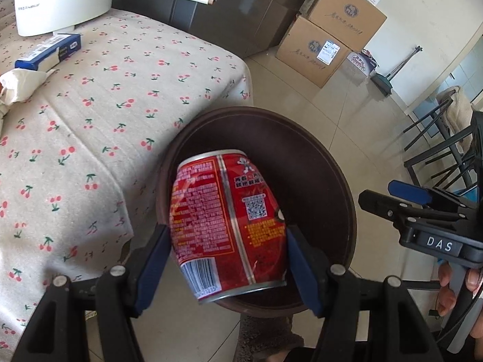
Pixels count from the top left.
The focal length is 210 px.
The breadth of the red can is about 6.1 centimeters.
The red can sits 10.3 centimeters from the camera.
